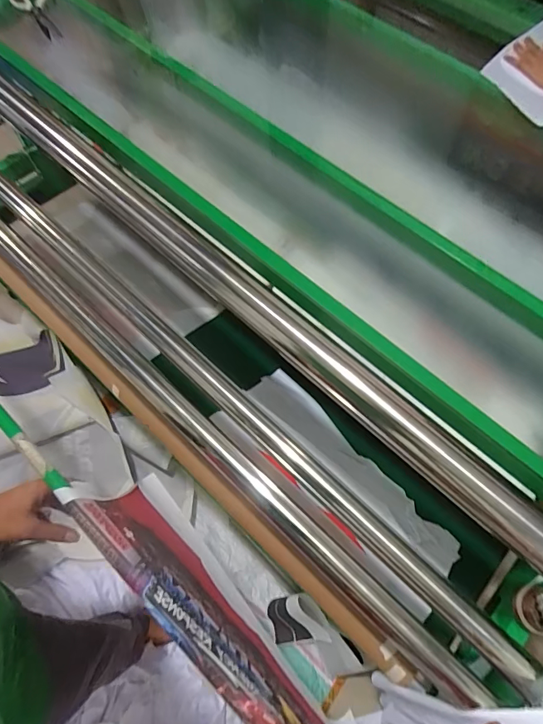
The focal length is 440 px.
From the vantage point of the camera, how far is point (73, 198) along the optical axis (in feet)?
4.96

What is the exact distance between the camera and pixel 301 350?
29.22 inches

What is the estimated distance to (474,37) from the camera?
4.693 feet

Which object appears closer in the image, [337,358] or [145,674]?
[337,358]

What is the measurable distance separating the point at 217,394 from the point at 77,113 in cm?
64.3

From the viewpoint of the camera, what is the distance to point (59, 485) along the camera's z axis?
0.59 metres

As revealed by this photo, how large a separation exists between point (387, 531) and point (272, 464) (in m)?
0.21

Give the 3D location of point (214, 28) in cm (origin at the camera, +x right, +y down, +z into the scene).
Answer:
(-19.5, -115.8, 163.0)

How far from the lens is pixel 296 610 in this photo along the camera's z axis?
1105 millimetres

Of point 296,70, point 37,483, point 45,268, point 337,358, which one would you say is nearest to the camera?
point 37,483

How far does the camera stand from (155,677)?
1077mm

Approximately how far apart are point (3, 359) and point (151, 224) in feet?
3.23

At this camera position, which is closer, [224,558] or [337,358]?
[337,358]

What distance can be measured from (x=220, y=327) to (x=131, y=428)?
40.7 cm

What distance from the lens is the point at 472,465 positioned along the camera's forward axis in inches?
24.48

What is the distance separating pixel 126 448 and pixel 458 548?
3.123 feet

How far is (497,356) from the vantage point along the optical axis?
3.462 ft

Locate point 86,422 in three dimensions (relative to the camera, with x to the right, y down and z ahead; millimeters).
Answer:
(-545, 182, 1322)

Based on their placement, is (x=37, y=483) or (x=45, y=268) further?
(x=45, y=268)

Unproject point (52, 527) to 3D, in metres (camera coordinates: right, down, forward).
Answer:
(-0.287, 0.218, 0.580)

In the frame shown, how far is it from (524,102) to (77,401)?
1.37m

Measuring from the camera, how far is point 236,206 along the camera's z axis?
1255 millimetres

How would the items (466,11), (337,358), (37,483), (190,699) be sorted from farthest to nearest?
(466,11), (190,699), (337,358), (37,483)
